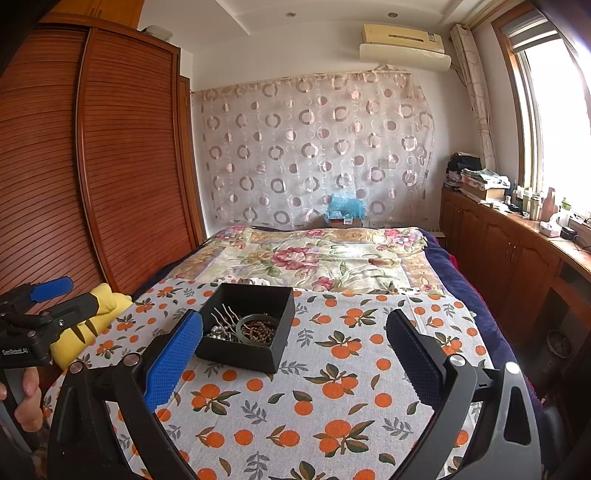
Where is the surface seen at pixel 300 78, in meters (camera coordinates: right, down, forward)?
(0.060, -1.567, 1.656)

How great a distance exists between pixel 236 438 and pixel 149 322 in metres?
0.291

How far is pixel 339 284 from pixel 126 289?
0.974 m

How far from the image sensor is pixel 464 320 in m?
0.291

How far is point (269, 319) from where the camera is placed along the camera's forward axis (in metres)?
0.336

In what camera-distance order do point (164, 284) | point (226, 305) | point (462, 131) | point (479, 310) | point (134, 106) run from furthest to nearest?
point (462, 131) → point (134, 106) → point (479, 310) → point (164, 284) → point (226, 305)

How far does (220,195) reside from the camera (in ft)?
7.354

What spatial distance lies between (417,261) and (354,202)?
1081 millimetres

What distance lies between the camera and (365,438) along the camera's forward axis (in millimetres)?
167

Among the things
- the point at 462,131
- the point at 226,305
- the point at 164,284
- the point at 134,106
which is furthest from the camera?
the point at 462,131

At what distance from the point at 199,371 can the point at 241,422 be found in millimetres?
103

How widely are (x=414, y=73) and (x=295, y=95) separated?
1.177 meters

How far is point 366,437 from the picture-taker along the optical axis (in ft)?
0.550

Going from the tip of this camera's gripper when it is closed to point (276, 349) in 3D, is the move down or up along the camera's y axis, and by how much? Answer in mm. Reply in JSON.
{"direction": "down", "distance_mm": 88}

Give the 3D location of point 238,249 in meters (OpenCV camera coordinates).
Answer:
(-0.334, 0.004, 1.347)

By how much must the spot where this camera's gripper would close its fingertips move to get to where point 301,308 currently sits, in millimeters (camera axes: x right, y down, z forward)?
(12, 67, 255)

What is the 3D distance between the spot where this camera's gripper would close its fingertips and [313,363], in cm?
18.8

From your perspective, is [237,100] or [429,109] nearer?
[429,109]

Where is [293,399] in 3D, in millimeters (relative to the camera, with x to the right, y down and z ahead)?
(-1, 177, 227)

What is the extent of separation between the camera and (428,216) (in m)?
1.923

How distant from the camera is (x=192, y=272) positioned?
1.012 meters

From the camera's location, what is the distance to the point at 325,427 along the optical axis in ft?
0.617

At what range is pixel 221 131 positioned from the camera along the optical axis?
1.966 m

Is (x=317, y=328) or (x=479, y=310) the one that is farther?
(x=479, y=310)

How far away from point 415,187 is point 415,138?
1.525ft

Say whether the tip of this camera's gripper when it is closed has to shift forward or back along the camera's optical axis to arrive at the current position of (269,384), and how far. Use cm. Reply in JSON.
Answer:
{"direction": "forward", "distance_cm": 11.9}

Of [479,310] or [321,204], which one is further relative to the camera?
[321,204]
